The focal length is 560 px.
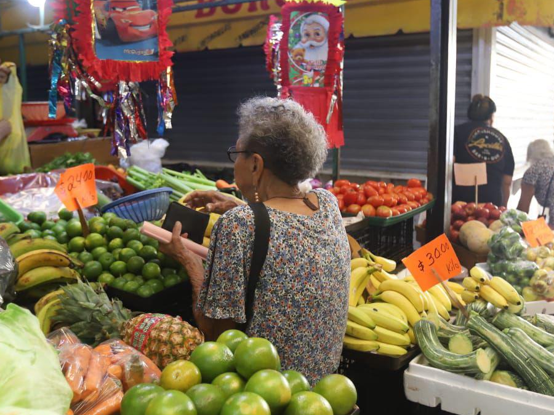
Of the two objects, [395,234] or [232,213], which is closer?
[232,213]

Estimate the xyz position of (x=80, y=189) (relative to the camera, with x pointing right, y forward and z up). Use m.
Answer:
(-1.10, 3.14, 0.10)

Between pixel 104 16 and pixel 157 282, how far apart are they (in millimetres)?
1626

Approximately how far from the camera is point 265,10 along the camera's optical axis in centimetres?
729

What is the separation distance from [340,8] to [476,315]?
9.18 feet

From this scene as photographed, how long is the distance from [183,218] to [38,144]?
3.30 m

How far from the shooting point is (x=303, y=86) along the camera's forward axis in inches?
176

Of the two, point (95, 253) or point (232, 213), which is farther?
point (95, 253)

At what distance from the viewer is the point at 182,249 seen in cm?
263

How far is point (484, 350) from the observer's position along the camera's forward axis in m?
2.48

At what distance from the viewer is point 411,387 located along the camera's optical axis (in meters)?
2.50

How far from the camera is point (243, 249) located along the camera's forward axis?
83.9 inches

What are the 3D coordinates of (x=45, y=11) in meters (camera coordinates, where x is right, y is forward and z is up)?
(-4.02, 9.73, 3.41)

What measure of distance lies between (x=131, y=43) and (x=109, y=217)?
1.07 m

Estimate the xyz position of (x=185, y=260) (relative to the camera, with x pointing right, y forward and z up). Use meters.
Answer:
(-0.43, 2.62, -0.25)

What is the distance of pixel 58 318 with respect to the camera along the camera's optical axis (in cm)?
234

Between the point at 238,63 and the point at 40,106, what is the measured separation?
3.68 m

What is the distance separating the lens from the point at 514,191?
10.2m

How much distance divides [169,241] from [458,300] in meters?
1.52

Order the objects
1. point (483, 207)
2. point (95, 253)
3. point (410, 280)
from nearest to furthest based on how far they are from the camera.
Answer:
point (95, 253) < point (410, 280) < point (483, 207)

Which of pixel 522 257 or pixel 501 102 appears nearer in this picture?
pixel 522 257

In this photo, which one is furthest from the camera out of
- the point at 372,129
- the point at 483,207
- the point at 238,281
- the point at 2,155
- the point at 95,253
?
the point at 372,129

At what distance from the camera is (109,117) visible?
358cm
